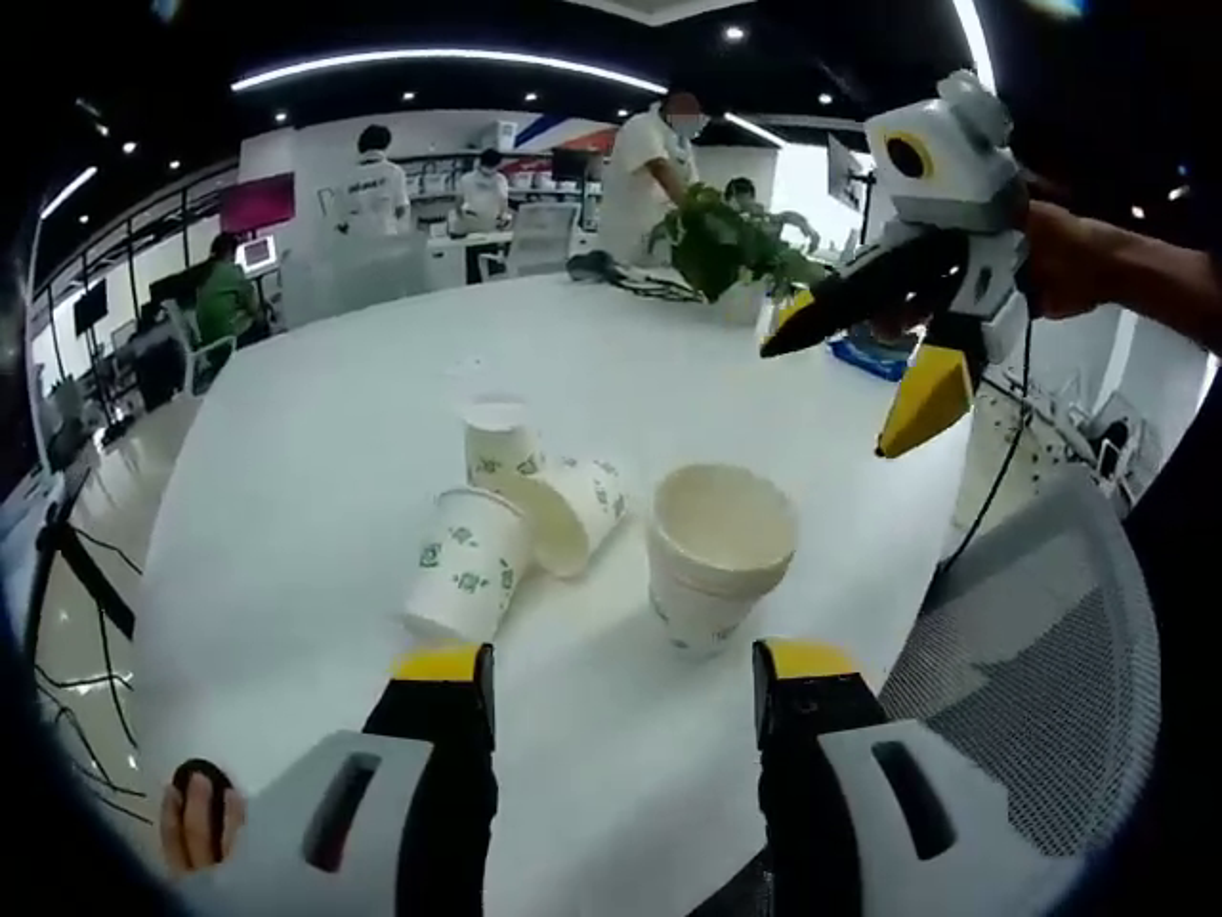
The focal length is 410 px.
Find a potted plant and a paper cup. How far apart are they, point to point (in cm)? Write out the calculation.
Potted plant: pixel (732, 256), depth ~ 71.8 cm
Paper cup: pixel (575, 501), depth ~ 23.8 cm
Gap in the image plane ~ 49.8 cm
Depth gap = 71.8 - 23.8 = 48.0 cm
Straight-line distance = sqrt(gap in the image plane**2 + depth gap**2) = sqrt(49.8**2 + 48.0**2) = 69.2 cm
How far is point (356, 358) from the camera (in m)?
0.575
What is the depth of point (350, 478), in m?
0.330
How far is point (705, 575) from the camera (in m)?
0.162
